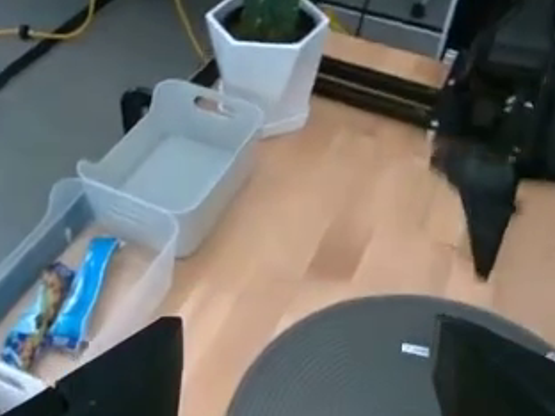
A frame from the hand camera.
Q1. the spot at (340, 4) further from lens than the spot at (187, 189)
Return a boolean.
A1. True

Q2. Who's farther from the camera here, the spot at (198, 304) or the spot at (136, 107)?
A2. The spot at (136, 107)

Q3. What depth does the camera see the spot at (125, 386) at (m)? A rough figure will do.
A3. 0.07 m

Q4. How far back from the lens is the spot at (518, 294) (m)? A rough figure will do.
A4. 0.63 m

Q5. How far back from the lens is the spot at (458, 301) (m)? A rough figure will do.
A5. 0.61 m

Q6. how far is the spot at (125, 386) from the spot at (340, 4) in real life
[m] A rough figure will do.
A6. 3.04 m

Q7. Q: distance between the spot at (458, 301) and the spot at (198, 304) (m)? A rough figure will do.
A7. 0.27 m

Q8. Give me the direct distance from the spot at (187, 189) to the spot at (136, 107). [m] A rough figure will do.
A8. 0.15 m

